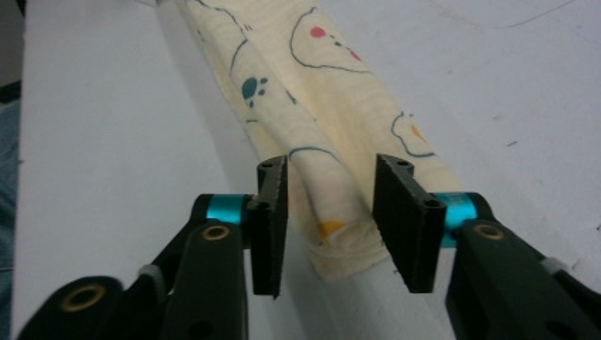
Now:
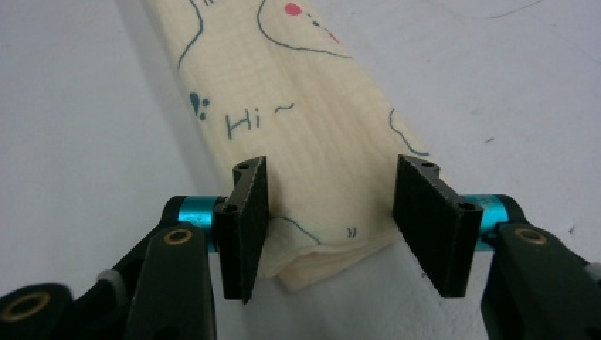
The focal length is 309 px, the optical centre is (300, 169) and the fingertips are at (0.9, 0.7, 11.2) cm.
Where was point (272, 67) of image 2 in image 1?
[299, 86]
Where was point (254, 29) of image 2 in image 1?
[287, 54]
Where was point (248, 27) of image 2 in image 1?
[283, 54]
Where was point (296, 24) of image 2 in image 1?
[320, 45]
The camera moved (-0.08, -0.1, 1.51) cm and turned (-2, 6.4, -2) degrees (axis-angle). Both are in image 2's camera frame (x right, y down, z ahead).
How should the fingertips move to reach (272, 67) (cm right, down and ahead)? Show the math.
Match in image 1: (299, 86)
Lens distortion: small
With the camera's turn undone = (299, 86) rotated by (2, -6.4, 2) degrees = (267, 73)
Shift in y = 73 - 67 = 6 px, too small to triangulate
Depth ≈ 12.4 cm
Right of the camera = (x - centre x) * depth / focal length = (272 - 300) * 12.4 / 309 = -1.1 cm
Down from the camera = (y - centre y) * depth / focal length = (67 - 169) * 12.4 / 309 = -4.1 cm
Offset = (right, down, depth) - fingertips = (-1.1, -4.1, 12.4) - (0.9, 0.7, 11.2) = (-2.0, -4.8, 1.2) cm
Between the fingers? no
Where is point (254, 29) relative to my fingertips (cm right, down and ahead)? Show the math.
Match in image 1: (287, 54)
Lens distortion: small, but the shift is too small to rely on once the turn is undone
Depth ≈ 13.6 cm
Right of the camera = (x - centre x) * depth / focal length = (254 - 300) * 13.6 / 309 = -2.0 cm
Down from the camera = (y - centre y) * depth / focal length = (29 - 169) * 13.6 / 309 = -6.2 cm
Offset = (right, down, depth) - fingertips = (-2.0, -6.2, 13.6) - (0.9, 0.7, 11.2) = (-2.9, -6.9, 2.4) cm
Between the fingers? no
